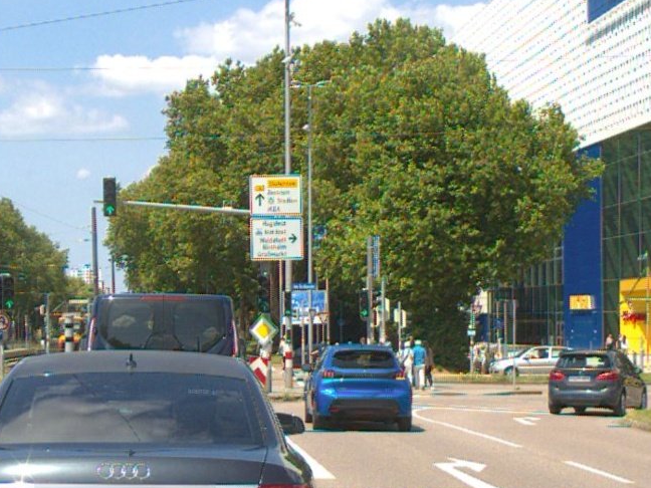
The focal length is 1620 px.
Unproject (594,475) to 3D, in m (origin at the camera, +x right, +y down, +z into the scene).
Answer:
(3.08, 2.55, 18.89)

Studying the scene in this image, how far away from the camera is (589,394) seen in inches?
1541

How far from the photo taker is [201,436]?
26.9 ft

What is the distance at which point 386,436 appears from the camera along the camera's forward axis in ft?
84.5

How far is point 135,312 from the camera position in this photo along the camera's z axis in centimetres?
2055

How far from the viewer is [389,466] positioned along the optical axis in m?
19.8

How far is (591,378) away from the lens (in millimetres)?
39048

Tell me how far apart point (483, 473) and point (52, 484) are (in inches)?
513

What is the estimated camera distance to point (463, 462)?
20470 mm

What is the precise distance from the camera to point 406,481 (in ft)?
58.1

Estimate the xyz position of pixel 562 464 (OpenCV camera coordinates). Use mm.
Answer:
(2926, 2624, 20361)

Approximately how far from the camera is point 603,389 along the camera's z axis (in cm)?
3927

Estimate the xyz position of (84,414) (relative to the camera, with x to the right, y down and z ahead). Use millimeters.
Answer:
(-1265, 853, 8428)
